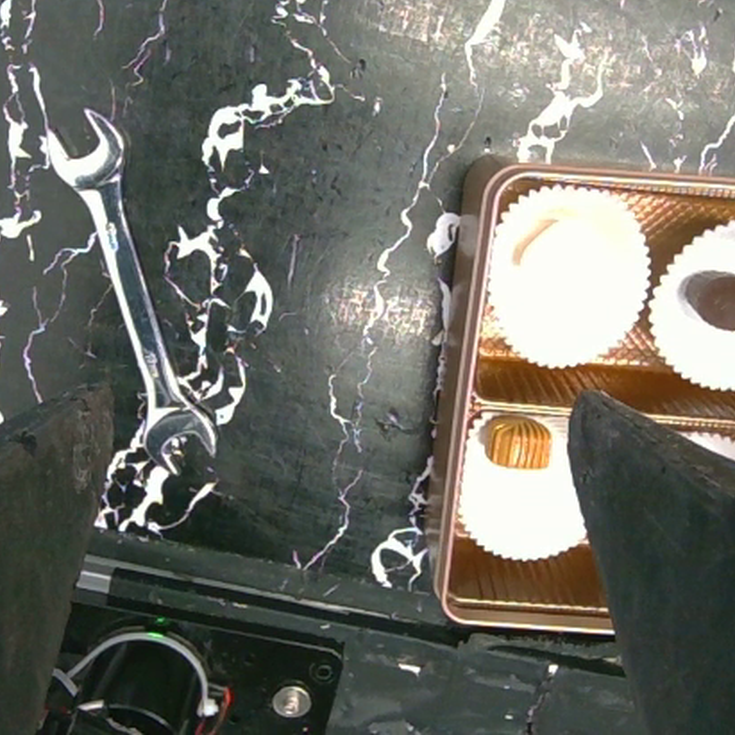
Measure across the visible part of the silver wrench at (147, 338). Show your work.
Actual size: about 14.3 cm
Opposite edges: (88, 154), (182, 443)
Size in pixels = sqrt((182 - 88)^2 + (443 - 154)^2) = 304 px
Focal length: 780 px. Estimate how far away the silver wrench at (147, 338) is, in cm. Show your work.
Depth = focal length * actual size / size in pixels = 780 * 14.3 / 304 = 36.7 cm
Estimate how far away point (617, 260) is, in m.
0.324
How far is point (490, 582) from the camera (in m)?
0.354
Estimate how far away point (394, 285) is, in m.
0.358
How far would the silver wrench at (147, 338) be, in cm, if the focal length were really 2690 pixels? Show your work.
Depth = focal length * actual size / size in pixels = 2690 * 14.3 / 304 = 126.5 cm
